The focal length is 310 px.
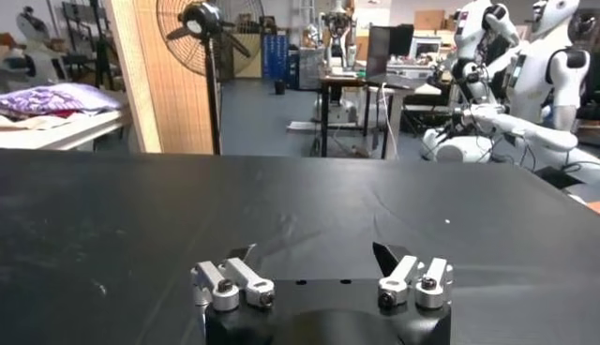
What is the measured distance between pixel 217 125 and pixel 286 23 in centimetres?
588.2

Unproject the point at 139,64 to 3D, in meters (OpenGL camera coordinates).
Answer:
(-0.688, 0.479, -1.296)

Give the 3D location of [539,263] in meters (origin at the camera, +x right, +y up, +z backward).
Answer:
(0.291, -0.106, -0.375)

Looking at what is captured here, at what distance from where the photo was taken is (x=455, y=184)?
57.0cm

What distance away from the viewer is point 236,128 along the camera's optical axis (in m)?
3.770

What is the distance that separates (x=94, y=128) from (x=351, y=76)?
165.9cm

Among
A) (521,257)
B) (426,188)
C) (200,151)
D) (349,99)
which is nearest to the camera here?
(521,257)

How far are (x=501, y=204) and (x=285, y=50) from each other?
677.9cm

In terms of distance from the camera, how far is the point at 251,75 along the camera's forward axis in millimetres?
6839

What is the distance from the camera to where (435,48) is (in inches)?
202.75

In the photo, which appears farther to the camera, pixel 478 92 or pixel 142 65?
pixel 478 92

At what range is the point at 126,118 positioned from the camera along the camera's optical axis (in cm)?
115.7

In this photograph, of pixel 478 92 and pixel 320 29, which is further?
pixel 320 29

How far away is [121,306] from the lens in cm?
30.7

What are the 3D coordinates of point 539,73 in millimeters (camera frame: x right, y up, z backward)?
(1134, 496, -1460)

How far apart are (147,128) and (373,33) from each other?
127.7cm

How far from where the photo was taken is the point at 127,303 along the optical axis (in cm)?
31.1

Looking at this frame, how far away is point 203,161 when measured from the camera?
0.652 metres

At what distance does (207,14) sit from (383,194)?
114.4cm

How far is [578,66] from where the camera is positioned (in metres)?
1.314

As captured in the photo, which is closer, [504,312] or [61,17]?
[504,312]

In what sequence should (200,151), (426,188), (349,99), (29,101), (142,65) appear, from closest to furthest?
(426,188)
(29,101)
(142,65)
(200,151)
(349,99)

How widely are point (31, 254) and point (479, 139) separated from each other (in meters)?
2.972
